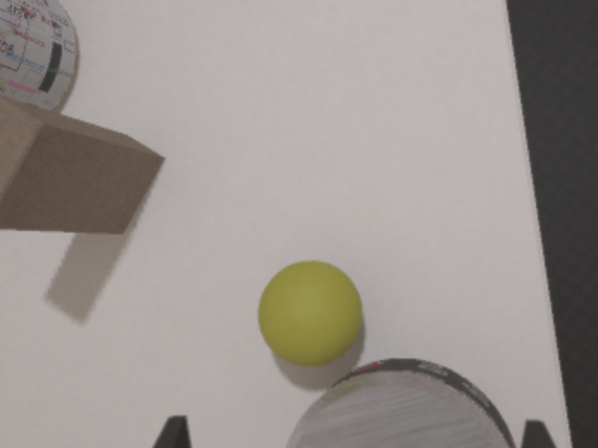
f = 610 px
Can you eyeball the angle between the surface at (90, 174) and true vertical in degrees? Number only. 0
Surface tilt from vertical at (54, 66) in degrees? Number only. 0
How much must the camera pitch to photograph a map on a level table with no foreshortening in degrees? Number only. 18
